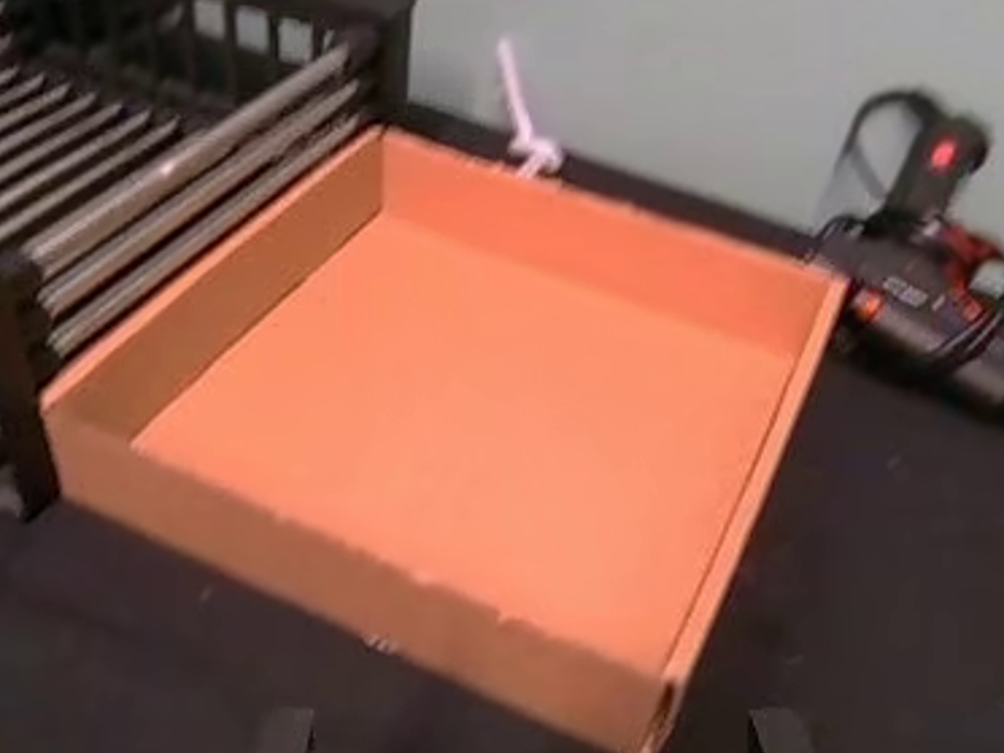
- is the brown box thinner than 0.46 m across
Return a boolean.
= True
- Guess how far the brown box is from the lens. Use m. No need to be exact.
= 0.38
